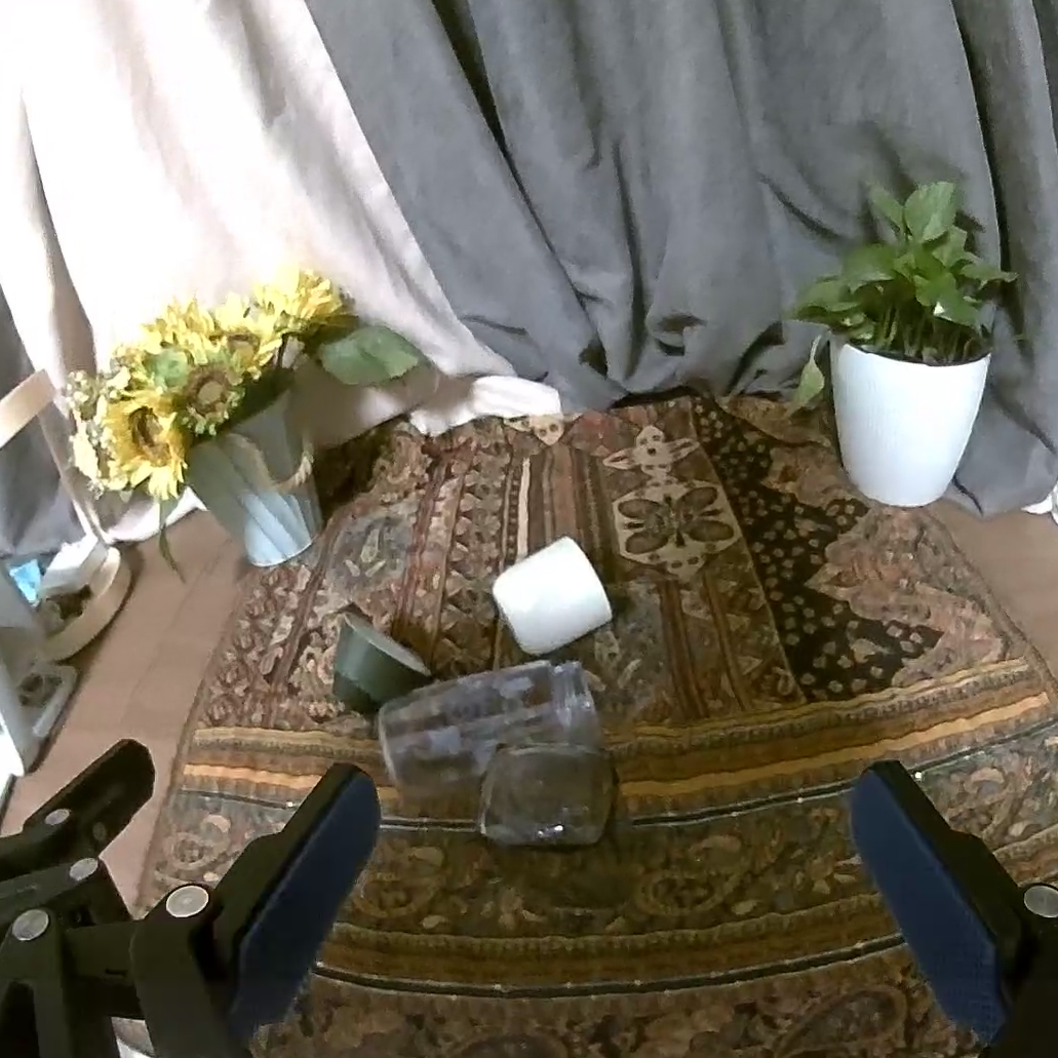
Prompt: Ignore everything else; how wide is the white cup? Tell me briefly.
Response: About 67 mm.

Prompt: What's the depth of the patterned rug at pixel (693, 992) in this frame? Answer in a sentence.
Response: The camera is 269 mm from the patterned rug.

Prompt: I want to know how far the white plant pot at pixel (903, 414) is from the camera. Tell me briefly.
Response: 449 mm, roughly.

